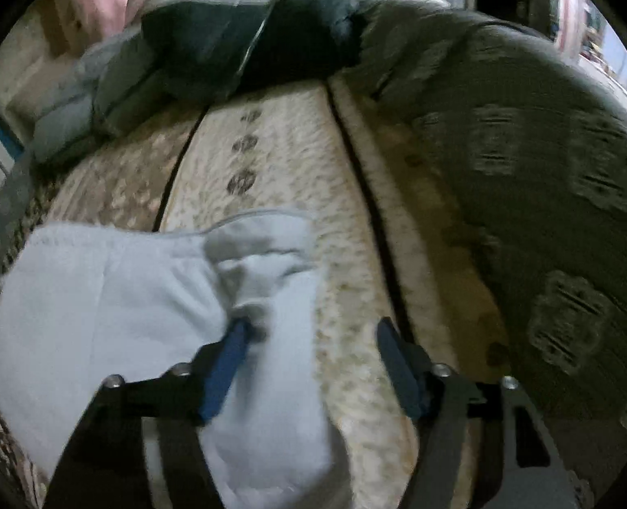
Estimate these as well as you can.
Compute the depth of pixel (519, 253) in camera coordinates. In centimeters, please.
Roughly 16.3 centimeters from the viewpoint.
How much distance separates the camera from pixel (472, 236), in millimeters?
Roughly 219 millimeters from the viewpoint.
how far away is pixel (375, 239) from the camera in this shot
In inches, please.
Maybe 10.0 inches.
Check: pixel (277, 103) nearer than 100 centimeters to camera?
Yes.
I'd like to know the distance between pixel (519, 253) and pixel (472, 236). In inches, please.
Close to 2.4 inches.
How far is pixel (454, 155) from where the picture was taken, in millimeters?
237 millimeters, roughly.
